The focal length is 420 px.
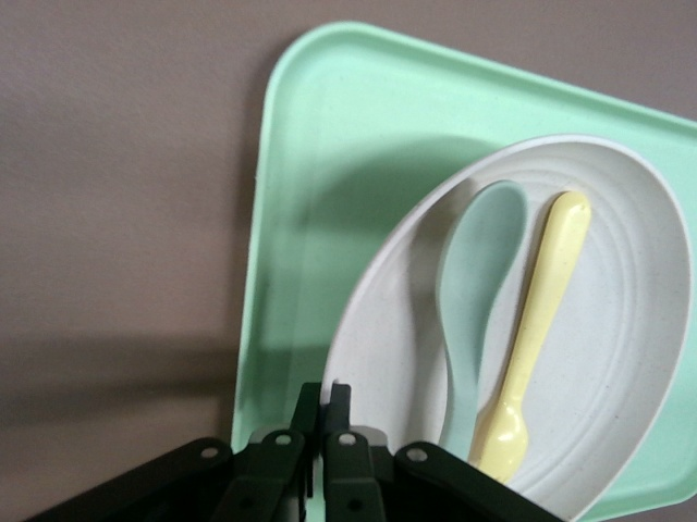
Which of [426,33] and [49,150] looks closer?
[49,150]

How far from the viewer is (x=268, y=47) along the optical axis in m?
0.153

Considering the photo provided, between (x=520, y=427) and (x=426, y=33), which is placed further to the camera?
(x=520, y=427)

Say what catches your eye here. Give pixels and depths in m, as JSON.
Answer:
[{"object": "spoon", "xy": [474, 283], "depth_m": 0.165}, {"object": "fork", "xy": [534, 338], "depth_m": 0.193}, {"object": "plate", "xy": [609, 359], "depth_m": 0.214}]

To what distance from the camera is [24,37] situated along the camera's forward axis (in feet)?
0.425

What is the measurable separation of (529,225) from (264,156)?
0.369 ft

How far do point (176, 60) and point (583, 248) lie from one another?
18.4 centimetres

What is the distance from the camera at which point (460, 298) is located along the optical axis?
0.540 feet

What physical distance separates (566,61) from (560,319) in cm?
12.3

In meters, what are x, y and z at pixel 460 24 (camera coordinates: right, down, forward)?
(0.045, -0.101, 0.176)

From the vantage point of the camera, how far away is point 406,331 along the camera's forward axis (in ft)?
0.561

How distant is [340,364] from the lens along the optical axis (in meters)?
0.154

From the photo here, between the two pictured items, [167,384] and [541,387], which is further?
[541,387]

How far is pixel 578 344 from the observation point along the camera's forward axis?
0.209m

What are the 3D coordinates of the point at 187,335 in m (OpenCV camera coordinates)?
(-0.066, 0.028, 0.170)

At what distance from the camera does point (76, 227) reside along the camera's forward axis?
0.147 meters

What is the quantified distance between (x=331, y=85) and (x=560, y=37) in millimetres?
116

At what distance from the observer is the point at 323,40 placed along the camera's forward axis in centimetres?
15.2
